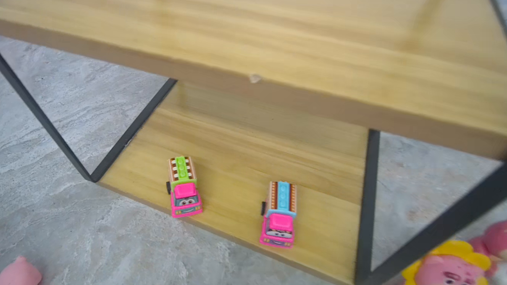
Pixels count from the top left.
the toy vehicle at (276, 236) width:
31 millimetres
